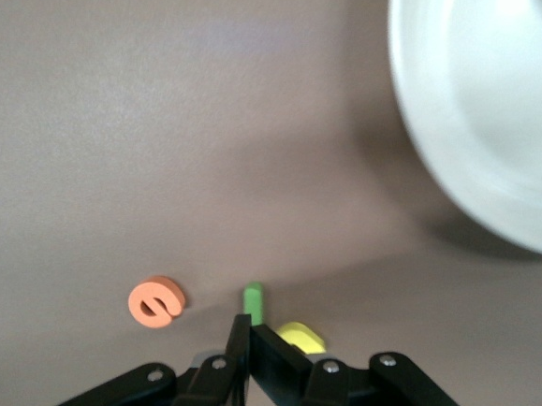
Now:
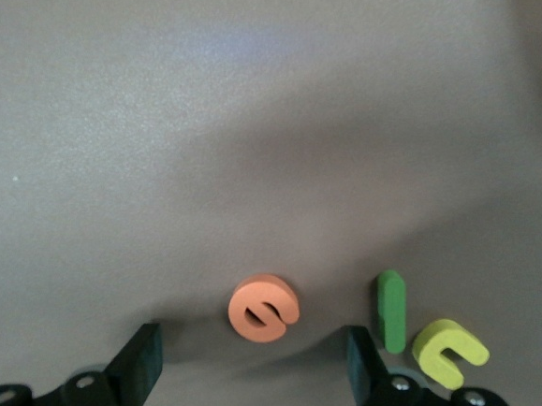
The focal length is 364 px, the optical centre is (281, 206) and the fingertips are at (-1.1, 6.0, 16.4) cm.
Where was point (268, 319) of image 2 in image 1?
[157, 310]
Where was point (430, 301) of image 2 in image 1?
[285, 307]
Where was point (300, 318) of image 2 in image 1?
[182, 311]
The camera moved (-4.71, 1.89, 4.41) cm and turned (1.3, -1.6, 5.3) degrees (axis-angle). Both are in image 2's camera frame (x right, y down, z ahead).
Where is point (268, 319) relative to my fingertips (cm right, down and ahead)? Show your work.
In image 1: (157, 310)
Lens distortion: small
Without the rotation = (157, 310) rotated by (-1.3, 1.6, -5.3) degrees = (178, 329)
Parallax in x = 178 - 268 = -90 px
Pixels from centre = 178 - 281 = -103 px
Depth = (focal length · move right - pixels from centre · move ahead) / parallax = (364 · (-4.71) - (-103) · 4.41) / (-90) = (-1714.44 - (-454.23)) / (-90) = -1260.21 / (-90) = 14.0 cm
Right of the camera = (x - centre x) · depth / focal length = (268 - 281) · 14.0 / 364 = -0.5 cm
Down from the camera = (y - centre y) · depth / focal length = (319 - 206) · 14.0 / 364 = 4.3 cm
Offset = (right, down, depth) - fingertips = (-0.5, 4.3, 14.0) - (-1.1, 6.0, 16.4) = (0.6, -1.7, -2.4) cm
Between the fingers? no
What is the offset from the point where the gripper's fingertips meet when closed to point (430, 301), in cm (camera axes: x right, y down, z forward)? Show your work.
In image 1: (285, 307)
Lens distortion: small
Without the rotation = (285, 307) rotated by (-1.3, 1.6, -5.3) degrees = (305, 315)
Parallax in x = 305 - 430 = -125 px
Pixels from centre = 305 - 281 = 24 px
Depth = (focal length · move right - pixels from centre · move ahead) / parallax = (364 · (-4.71) - 24 · 4.41) / (-125) = (-1714.44 - 105.84) / (-125) = -1820.28 / (-125) = 14.6 cm
Right of the camera = (x - centre x) · depth / focal length = (430 - 281) · 14.6 / 364 = 6.0 cm
Down from the camera = (y - centre y) · depth / focal length = (301 - 206) · 14.6 / 364 = 3.8 cm
Offset = (right, down, depth) - fingertips = (6.0, 3.8, 14.6) - (-1.1, 6.0, 16.4) = (7.1, -2.2, -1.8) cm
Between the fingers? no
